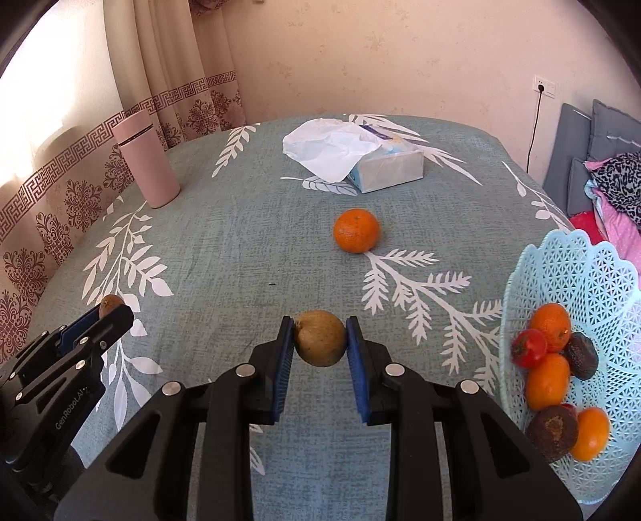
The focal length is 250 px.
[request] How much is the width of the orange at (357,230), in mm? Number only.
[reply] 39
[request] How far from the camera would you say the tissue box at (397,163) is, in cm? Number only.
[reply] 25.7
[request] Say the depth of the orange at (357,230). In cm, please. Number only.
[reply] 20.1
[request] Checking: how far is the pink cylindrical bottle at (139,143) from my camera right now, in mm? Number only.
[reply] 259
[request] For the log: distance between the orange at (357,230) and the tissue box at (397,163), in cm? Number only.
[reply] 11.9
